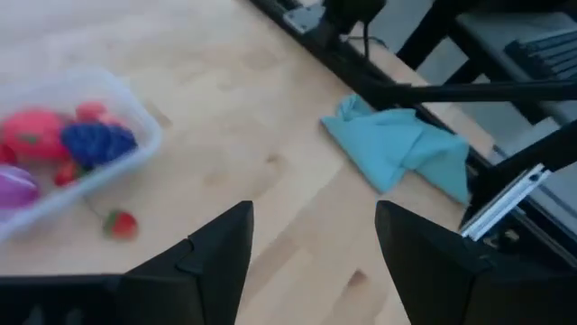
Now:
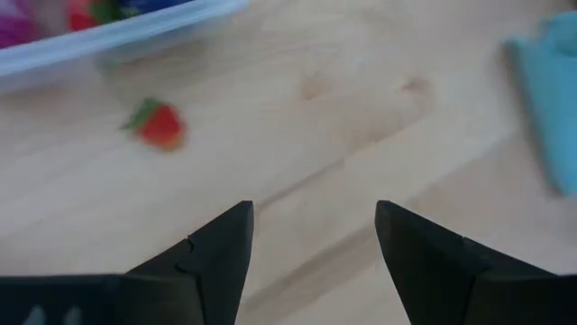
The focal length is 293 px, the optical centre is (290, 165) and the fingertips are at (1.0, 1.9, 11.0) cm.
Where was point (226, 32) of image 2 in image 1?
[155, 160]
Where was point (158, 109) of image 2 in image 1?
[120, 215]
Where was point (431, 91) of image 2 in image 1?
[283, 160]
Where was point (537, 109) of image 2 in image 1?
[347, 150]
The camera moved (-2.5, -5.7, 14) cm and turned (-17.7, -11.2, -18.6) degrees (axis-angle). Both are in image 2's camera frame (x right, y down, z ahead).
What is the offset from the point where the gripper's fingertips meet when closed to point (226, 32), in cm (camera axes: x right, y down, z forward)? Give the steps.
Same point in image 1: (155, 160)
Lens distortion: small
Corrected for the turn = (155, 160) rotated by (17.7, 11.2, 18.6) degrees = (235, 36)
Shift in x = 235 - 226 = 9 px, too small to triangulate
Depth by eye: about 19.7 cm
Right of the camera = (x - centre x) * depth / focal length = (226 - 290) * 19.7 / 293 = -4.3 cm
Down from the camera = (y - centre y) * depth / focal length = (32 - 165) * 19.7 / 293 = -8.9 cm
From the fingertips = (right, down, depth) - fingertips = (-4.3, -8.9, 19.7) - (1.0, 1.9, 11.0) = (-5.3, -10.8, 8.7) cm
Between the fingers? no
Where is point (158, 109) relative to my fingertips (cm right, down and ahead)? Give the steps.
Same point in image 1: (120, 215)
Lens distortion: small
Corrected for the turn = (120, 215) rotated by (17.7, 11.2, 18.6) degrees = (194, 80)
Shift in x = 194 - 158 = 36 px
Pixels from centre = 194 - 290 = -96 px
Depth = (focal length * move right - pixels from centre * move ahead) / shift = (293 * (-2.5) - (-96) * 14) / 36 = (-732.5 - (-1344)) / 36 = 611.5 / 36 = 17.0 cm
Right of the camera = (x - centre x) * depth / focal length = (158 - 290) * 17.0 / 293 = -7.7 cm
Down from the camera = (y - centre y) * depth / focal length = (109 - 165) * 17.0 / 293 = -3.2 cm
From the fingertips = (right, down, depth) - fingertips = (-7.7, -3.2, 17.0) - (1.0, 1.9, 11.0) = (-8.7, -5.1, 6.0) cm
Between the fingers? no
